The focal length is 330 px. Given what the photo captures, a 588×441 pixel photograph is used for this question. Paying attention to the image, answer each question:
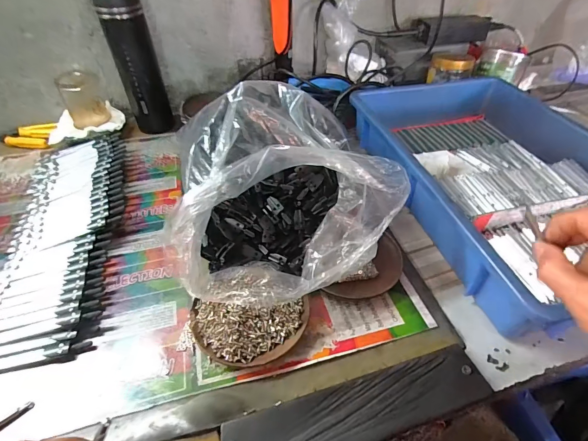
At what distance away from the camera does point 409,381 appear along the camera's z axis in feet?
0.96

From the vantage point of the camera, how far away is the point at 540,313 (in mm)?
279

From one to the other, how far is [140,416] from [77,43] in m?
0.56

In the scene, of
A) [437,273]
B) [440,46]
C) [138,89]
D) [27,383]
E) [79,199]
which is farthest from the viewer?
[440,46]

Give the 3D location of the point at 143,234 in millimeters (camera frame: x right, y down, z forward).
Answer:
(-198, 18, 438)

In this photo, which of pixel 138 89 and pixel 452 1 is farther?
pixel 452 1

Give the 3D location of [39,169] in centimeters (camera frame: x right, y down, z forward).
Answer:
(-38.7, -7.8, 50.9)

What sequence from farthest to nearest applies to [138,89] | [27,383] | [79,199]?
[138,89], [79,199], [27,383]

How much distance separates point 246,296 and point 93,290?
6.73 inches

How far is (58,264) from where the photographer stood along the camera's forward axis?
1.208 feet

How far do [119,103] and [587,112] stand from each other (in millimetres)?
934

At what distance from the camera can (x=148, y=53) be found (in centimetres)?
52.8

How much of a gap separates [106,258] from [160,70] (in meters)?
0.37

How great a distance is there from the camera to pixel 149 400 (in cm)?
28.6

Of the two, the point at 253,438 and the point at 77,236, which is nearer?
the point at 253,438

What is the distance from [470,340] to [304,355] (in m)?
0.17

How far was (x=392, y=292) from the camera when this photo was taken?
0.37m

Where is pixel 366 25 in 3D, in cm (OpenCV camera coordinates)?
(14.3, -38.8, 66.5)

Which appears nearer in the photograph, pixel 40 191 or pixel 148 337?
pixel 148 337

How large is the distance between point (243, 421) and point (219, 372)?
0.162ft

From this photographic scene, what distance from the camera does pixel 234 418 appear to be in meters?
0.28

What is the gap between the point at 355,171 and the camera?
1.030 feet

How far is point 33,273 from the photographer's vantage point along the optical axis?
0.37m
